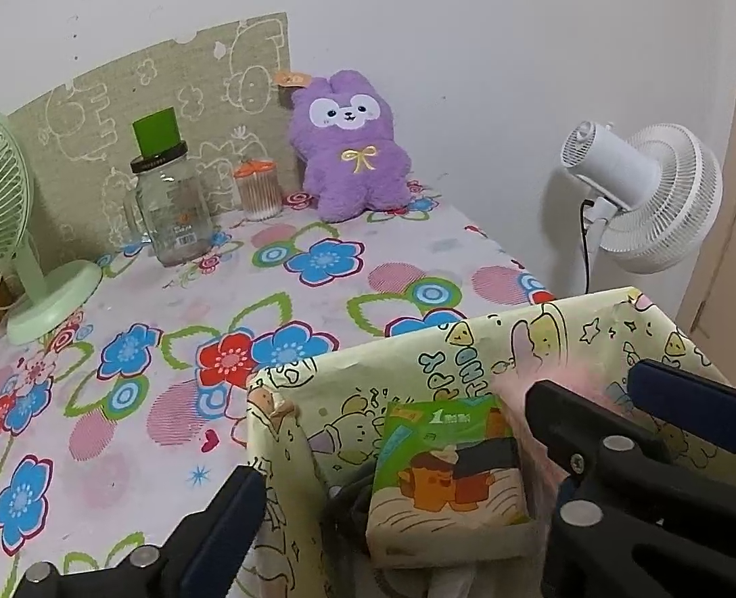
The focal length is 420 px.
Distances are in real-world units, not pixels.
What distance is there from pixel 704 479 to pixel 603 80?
0.837 meters

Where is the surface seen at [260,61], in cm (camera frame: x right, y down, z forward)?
(-15.5, -33.7, 50.4)

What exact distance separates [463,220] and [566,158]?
278 millimetres

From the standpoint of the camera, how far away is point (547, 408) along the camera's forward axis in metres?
0.109

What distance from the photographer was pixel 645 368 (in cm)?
11.9

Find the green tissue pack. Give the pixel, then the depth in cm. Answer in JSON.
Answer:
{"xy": [452, 489], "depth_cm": 12.4}

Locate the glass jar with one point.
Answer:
[168,205]

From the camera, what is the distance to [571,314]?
0.178 metres

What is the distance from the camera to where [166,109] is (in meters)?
0.402

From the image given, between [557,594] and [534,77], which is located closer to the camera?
[557,594]

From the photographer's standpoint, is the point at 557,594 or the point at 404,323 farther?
the point at 404,323

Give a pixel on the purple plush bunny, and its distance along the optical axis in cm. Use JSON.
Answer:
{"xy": [351, 147], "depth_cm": 48.5}

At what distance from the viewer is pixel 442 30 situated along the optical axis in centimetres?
53.7

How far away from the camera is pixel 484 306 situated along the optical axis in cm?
33.9

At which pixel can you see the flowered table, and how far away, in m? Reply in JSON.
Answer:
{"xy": [134, 415], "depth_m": 0.285}

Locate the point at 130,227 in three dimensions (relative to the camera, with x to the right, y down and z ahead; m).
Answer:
(-0.369, -0.122, 0.567)

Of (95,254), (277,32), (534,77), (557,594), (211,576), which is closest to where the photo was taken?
(557,594)

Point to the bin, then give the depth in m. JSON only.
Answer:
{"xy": [337, 360], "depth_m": 0.163}

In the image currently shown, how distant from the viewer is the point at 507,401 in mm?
156

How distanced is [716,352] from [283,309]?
1232mm

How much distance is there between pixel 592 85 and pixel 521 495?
0.796m

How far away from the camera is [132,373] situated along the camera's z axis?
0.326 meters
